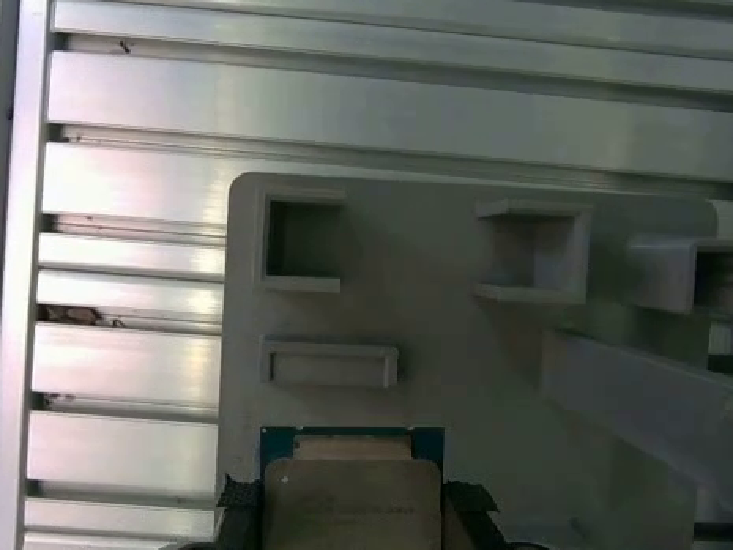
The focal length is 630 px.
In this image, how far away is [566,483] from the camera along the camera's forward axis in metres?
0.289

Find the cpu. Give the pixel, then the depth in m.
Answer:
(350,533), 0.150 m

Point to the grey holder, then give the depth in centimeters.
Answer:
(505, 386), 28.3 centimeters

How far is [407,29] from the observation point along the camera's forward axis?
0.905ft

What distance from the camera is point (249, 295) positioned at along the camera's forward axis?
26.7 centimetres

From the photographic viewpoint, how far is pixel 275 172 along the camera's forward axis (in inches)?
10.56

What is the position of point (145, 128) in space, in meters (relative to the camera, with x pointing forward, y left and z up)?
(0.265, 0.096, 0.064)

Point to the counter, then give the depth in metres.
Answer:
(363, 117), 0.275 metres

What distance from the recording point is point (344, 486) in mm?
150

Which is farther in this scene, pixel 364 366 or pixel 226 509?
pixel 364 366

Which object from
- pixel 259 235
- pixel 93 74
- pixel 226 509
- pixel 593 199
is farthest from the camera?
pixel 593 199

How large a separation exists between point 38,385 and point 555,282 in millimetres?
226

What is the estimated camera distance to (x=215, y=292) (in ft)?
0.893

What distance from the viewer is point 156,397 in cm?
27.2

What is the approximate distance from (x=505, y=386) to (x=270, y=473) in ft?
0.521

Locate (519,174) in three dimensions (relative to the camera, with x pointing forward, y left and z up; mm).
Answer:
(286, -68, 45)

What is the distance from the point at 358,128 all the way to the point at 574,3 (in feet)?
0.372

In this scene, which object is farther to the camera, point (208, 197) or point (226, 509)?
point (208, 197)

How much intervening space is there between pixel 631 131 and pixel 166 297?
8.70 inches

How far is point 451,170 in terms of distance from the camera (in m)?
0.282
